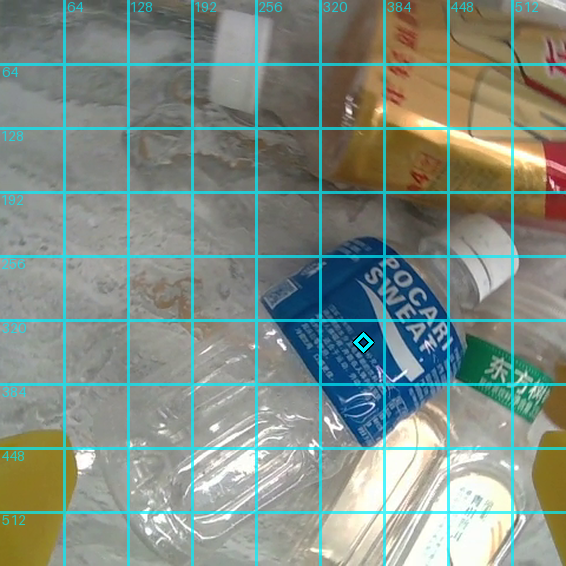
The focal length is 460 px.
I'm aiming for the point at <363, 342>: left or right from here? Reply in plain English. Measured against the claw, the point at <363, 342> lies right.
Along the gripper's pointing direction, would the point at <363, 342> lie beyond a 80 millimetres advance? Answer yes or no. No.
